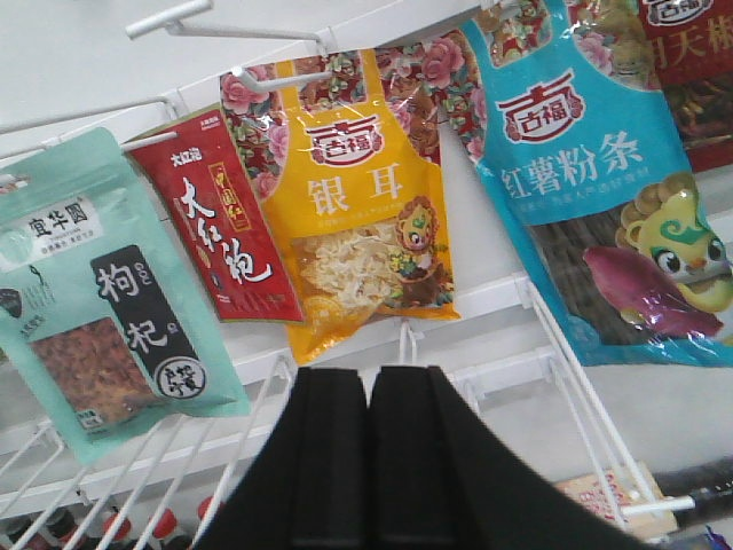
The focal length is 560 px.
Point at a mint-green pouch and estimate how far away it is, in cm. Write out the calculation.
Pixel: (110, 335)
Opposite edges: (34, 156), (148, 429)
Apparent size = sqrt((148 - 34)**2 + (429 - 156)**2) = 296 px
True size ~ 19.0 cm
Distance from the camera = focal length * true size / apparent size = 560 * 19.0 / 296 = 35.9 cm
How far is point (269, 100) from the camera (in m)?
0.499
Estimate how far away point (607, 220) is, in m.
0.481
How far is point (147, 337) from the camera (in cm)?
34.4
